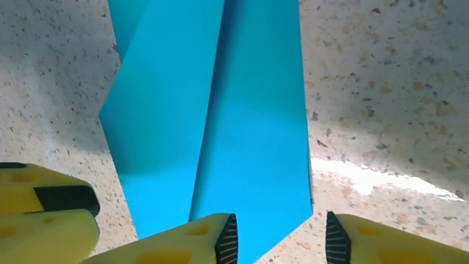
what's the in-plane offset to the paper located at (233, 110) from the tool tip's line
left: 1.9 cm and up: 1.0 cm

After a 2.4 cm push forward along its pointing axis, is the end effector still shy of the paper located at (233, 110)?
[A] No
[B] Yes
[B] Yes

